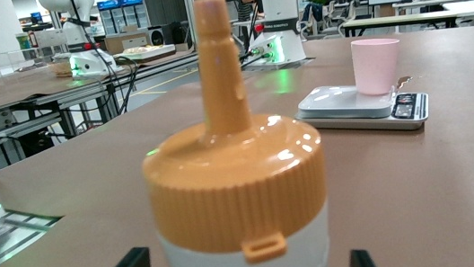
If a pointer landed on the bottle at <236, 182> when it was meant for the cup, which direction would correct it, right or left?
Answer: right
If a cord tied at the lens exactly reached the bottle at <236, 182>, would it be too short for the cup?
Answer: yes
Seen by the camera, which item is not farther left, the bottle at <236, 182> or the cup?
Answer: the cup
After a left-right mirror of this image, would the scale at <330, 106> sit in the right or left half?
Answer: left
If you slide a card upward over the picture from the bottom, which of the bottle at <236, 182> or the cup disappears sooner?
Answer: the bottle
